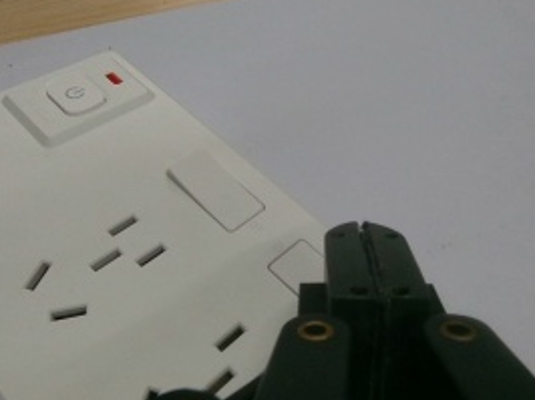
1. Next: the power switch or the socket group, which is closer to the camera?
The socket group
